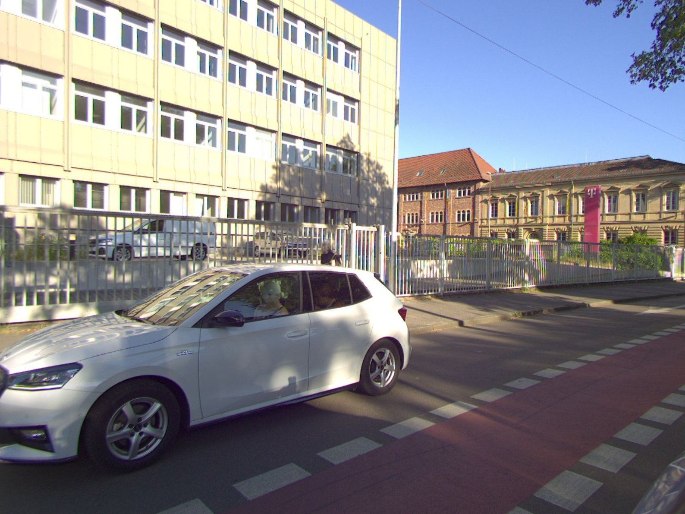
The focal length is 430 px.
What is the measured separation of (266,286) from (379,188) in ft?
125

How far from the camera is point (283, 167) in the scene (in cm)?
3317

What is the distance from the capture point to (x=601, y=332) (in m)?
8.53

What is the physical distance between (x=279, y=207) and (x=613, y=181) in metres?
40.3

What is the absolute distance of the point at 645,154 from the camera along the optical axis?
51.4m

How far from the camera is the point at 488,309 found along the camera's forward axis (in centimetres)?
1112

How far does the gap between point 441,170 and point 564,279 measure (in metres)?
50.4

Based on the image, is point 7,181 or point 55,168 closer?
point 7,181

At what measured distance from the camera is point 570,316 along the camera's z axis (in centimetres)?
1083

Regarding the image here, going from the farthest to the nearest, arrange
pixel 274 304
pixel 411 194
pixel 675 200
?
1. pixel 411 194
2. pixel 675 200
3. pixel 274 304

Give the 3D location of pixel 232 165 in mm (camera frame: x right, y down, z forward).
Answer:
(-7763, -6196, 29944)

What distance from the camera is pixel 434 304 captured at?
37.9 ft

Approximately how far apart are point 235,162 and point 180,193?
4.44 m

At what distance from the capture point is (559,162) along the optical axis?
2288 inches

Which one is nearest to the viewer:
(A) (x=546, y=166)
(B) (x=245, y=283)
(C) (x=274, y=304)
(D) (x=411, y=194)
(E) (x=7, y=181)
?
(B) (x=245, y=283)

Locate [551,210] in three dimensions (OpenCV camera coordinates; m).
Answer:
(26.56, -5.69, 54.68)

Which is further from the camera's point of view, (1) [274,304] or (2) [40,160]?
(2) [40,160]

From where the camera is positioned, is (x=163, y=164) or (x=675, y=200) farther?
(x=675, y=200)

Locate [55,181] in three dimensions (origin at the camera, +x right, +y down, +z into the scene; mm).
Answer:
(-15269, -3843, 22597)

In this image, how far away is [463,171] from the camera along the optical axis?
63.8 meters

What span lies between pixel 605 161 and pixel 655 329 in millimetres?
53938

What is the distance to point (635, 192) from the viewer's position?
48.4 metres

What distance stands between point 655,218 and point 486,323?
48.8m
